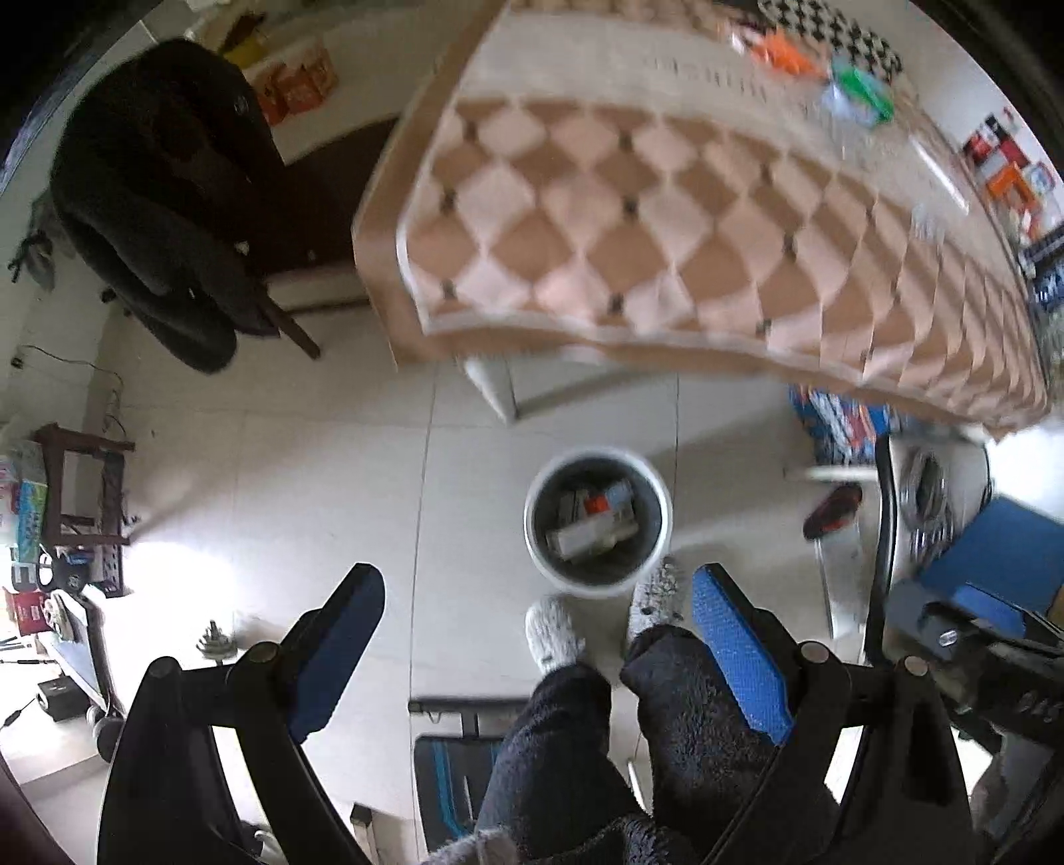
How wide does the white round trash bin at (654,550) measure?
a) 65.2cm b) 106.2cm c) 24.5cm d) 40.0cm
c
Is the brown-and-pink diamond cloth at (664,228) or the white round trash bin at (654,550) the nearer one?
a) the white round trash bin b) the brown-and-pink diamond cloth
b
